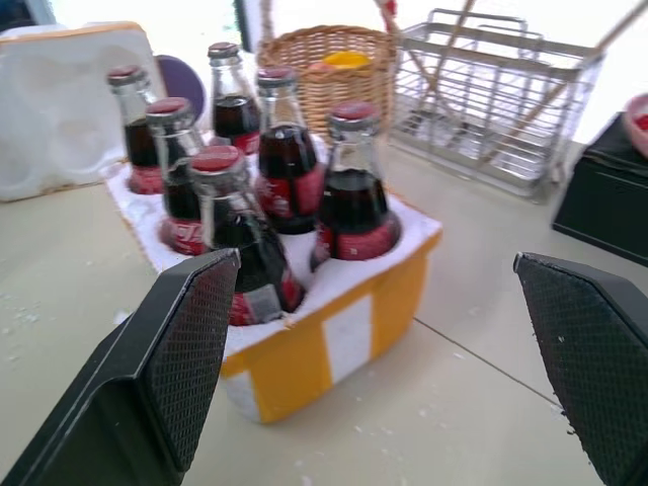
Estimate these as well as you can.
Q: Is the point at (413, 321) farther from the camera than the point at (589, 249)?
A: no
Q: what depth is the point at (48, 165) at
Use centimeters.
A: 49.6
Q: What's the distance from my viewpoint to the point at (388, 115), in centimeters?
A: 53.2
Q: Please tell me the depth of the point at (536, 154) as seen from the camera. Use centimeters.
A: 44.5
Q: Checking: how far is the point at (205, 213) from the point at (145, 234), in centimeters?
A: 10.7
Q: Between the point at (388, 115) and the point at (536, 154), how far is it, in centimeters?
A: 18.9
